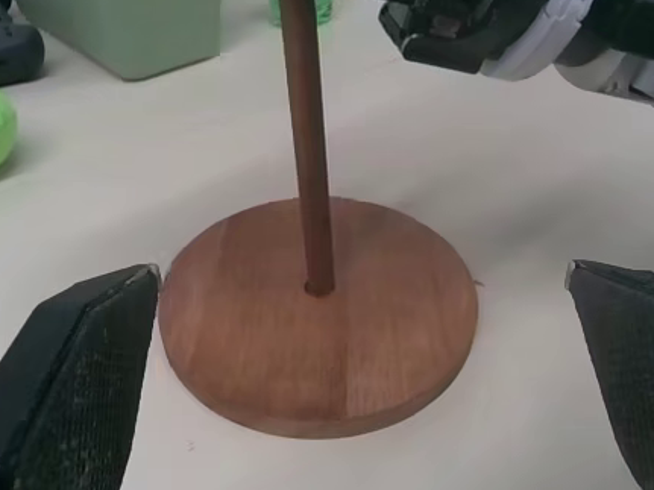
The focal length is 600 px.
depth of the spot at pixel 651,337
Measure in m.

~0.080 meters.

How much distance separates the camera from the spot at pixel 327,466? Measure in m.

~0.213 meters.

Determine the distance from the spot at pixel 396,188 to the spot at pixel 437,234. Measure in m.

~0.061 meters.

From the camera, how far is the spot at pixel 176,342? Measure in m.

~0.241 meters.

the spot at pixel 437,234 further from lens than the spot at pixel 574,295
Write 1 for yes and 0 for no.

1

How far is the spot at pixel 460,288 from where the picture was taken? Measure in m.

~0.266 meters.

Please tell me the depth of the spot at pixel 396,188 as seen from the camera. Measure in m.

~0.349 meters.

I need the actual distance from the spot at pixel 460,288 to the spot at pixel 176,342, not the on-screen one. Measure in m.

~0.123 meters.

